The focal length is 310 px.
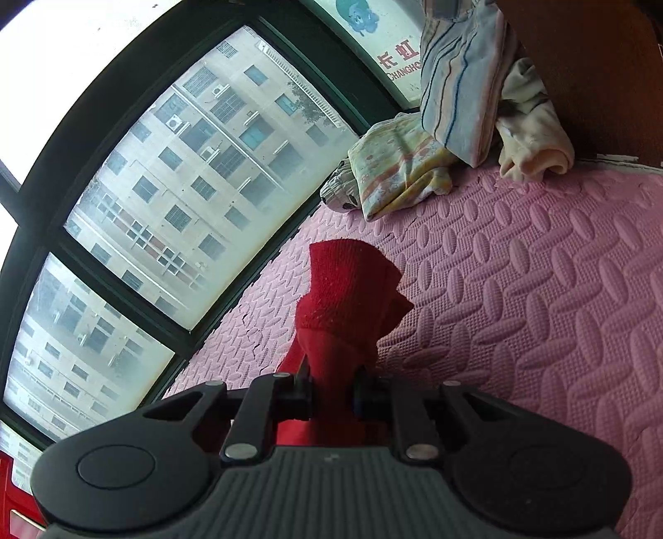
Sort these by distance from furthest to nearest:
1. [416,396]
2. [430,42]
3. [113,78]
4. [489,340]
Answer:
[113,78] → [430,42] → [489,340] → [416,396]

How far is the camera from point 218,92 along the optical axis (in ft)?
1.58

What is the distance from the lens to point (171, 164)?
501 mm

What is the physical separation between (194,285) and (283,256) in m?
0.21

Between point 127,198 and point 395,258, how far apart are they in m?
0.52

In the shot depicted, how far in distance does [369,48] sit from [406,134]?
0.56 m

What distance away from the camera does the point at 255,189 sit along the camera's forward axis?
577 millimetres

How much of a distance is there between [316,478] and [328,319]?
0.242ft

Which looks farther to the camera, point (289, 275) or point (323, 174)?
point (323, 174)

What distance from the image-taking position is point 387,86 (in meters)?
0.53

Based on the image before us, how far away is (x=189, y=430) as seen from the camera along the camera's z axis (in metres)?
0.06

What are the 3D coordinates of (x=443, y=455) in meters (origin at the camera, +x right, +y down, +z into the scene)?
(0.023, 0.035, 0.054)

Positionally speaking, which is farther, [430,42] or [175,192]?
[175,192]

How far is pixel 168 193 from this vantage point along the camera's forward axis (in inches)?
20.38

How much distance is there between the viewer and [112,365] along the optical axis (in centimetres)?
57.1

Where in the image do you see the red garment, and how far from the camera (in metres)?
[343, 290], 0.125 metres

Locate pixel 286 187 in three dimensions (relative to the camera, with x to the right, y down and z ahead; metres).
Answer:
(-0.091, -0.203, 0.597)

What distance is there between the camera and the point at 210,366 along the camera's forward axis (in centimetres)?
45.5
